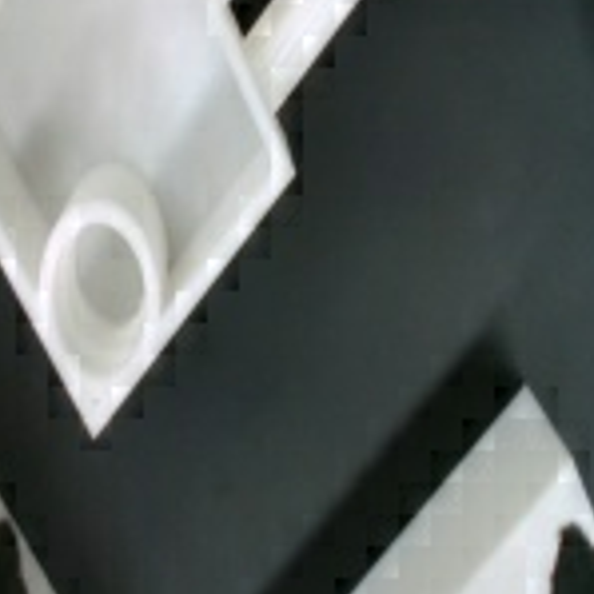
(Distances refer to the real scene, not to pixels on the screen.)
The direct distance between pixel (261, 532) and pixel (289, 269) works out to 2.1 in.
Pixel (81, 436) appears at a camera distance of 8.0 in.
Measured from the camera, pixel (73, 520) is 8.2 in away.
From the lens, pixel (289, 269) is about 7.9 in away.
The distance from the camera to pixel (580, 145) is 8.0 in.
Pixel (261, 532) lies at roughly 8.6 in from the camera.
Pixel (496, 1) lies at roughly 7.5 in from the camera.
